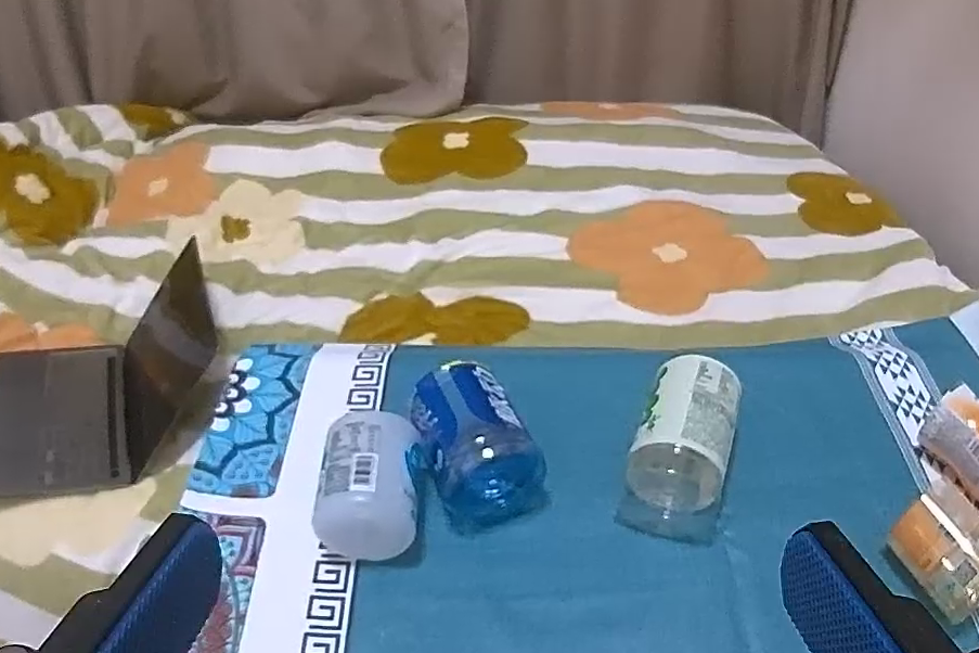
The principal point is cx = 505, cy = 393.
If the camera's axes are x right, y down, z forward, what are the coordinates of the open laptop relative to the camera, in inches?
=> (-21.1, 3.2, 30.1)
